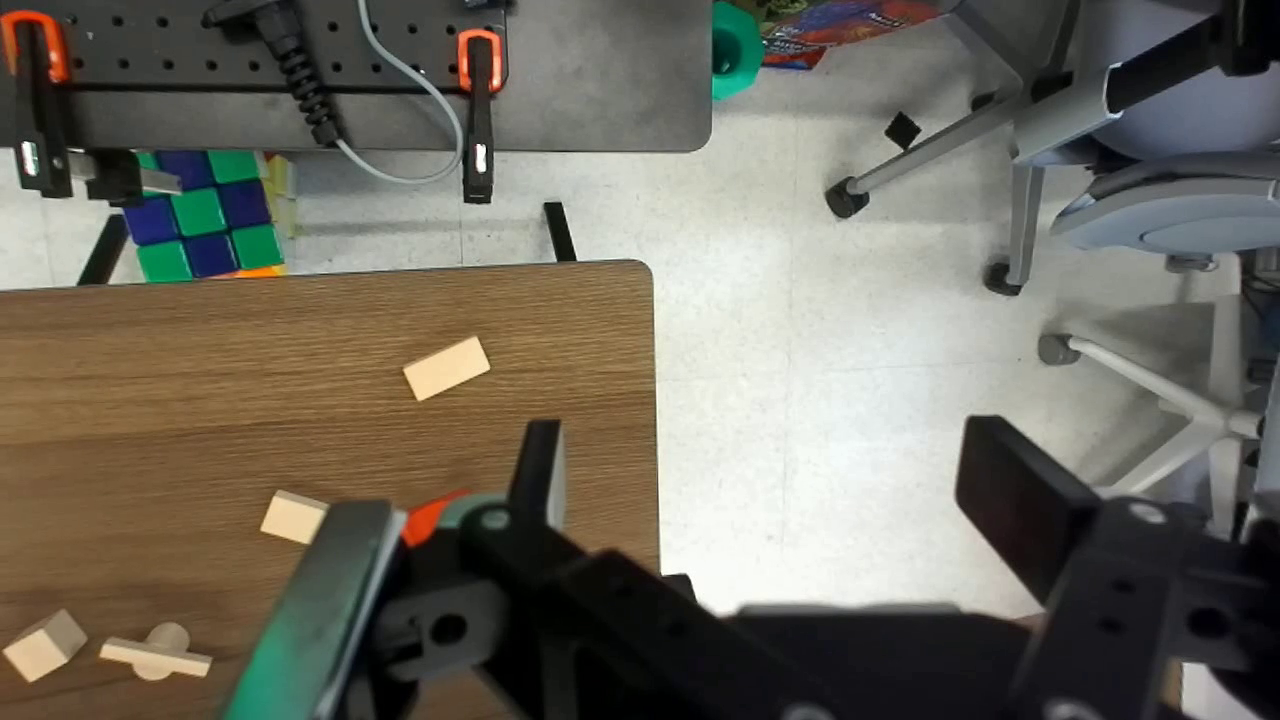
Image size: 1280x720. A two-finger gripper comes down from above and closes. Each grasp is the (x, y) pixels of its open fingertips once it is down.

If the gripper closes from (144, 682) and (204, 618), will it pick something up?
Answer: Yes

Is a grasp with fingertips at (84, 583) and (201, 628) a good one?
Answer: No

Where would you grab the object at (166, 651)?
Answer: [[113, 616], [222, 663]]

